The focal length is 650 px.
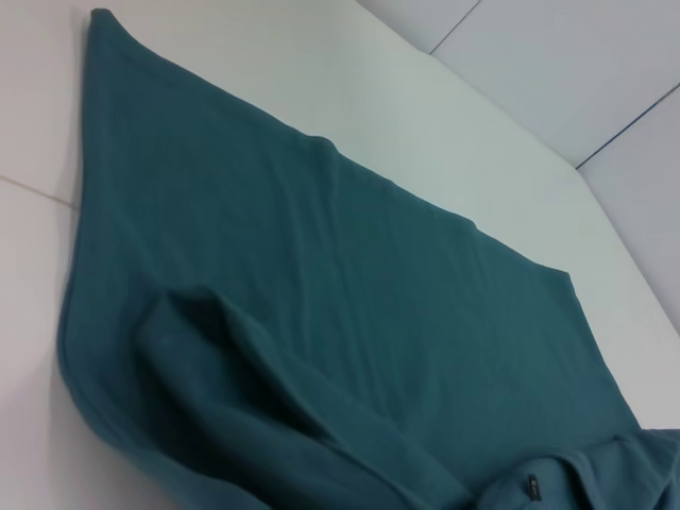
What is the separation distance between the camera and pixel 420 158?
0.646 meters

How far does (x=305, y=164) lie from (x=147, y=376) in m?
0.245

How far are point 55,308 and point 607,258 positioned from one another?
31.80 inches

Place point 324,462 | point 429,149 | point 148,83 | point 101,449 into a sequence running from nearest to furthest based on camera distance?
point 101,449 → point 324,462 → point 148,83 → point 429,149

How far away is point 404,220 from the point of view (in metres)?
0.528

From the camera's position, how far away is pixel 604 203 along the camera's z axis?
1078mm

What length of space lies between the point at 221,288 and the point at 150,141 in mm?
99

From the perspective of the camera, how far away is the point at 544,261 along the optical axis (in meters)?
0.708

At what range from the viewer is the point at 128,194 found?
0.325 meters

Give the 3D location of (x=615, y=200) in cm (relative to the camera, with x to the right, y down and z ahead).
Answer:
(46.0, -9.7, 106.5)

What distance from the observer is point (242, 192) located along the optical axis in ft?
1.295

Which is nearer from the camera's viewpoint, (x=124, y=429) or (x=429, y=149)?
(x=124, y=429)

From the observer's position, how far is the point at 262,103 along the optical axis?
48.8 centimetres

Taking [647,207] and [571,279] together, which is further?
[647,207]

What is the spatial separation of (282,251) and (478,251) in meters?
0.264

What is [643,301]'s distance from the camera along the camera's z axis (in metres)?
0.896

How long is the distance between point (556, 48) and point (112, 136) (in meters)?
0.792

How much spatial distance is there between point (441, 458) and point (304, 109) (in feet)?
0.984

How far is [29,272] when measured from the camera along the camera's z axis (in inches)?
10.26

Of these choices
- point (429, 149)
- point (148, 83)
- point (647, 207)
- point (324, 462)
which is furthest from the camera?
point (647, 207)

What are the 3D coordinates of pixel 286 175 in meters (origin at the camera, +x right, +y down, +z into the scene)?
(-0.032, -0.057, 0.442)

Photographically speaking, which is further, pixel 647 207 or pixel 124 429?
pixel 647 207

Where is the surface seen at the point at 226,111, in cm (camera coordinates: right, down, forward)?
(-7.2, -10.1, 44.2)
